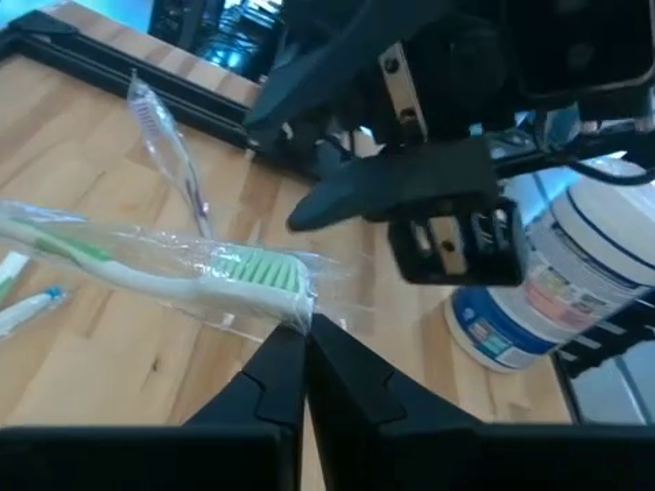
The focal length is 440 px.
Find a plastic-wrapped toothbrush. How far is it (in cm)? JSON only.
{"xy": [164, 128], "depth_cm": 25.9}
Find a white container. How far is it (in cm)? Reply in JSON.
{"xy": [613, 237], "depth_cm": 34.2}
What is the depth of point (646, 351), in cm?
219.3
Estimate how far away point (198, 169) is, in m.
0.508
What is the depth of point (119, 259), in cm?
11.9
